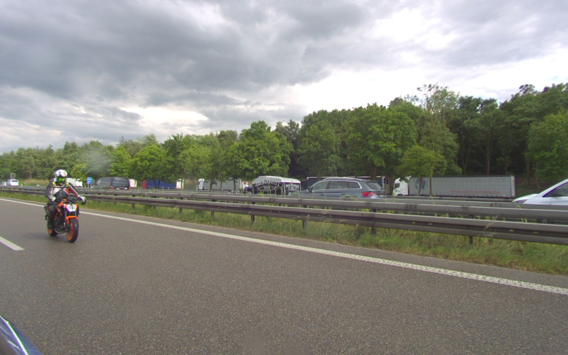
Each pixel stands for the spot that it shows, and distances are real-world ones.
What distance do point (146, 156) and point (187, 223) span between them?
64.4 m

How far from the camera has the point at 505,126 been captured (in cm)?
5735

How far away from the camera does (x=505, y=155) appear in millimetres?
58469

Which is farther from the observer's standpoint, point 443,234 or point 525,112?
point 525,112

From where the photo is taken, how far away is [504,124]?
189 feet

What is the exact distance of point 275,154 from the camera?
171 feet

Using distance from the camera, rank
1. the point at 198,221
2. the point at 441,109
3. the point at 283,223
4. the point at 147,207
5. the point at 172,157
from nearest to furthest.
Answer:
the point at 283,223
the point at 198,221
the point at 147,207
the point at 441,109
the point at 172,157

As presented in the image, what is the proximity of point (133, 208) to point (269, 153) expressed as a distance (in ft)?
117

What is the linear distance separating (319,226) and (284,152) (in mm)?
45244

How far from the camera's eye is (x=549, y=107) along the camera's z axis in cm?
4850

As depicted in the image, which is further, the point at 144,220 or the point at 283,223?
the point at 144,220

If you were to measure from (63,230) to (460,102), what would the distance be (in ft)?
246

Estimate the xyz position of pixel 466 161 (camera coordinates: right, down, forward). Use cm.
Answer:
(3867, -325, 7047)

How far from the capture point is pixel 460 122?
217 ft

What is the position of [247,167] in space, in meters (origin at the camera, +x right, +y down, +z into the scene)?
(-5.48, -1.47, 48.70)

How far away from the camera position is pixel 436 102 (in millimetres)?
37330

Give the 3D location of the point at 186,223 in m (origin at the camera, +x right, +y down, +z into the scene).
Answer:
(-3.33, 1.51, 11.08)

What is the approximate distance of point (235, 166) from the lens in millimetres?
51970

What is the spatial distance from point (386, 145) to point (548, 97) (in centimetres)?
3188

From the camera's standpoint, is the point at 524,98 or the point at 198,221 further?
the point at 524,98

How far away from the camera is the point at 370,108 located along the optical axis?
42.3 metres

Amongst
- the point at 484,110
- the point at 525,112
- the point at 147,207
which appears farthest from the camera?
the point at 484,110

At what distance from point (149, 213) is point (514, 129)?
6253 centimetres
